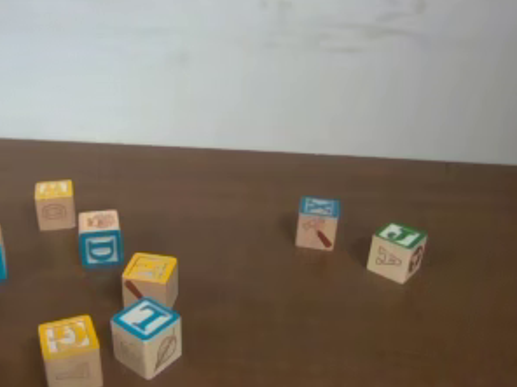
Do you know how wide the wooden block at 147,323 is, in meters?
=> 0.046 meters
At what distance from the camera does the wooden block at 147,323 appear, in meters?
=> 0.333 meters
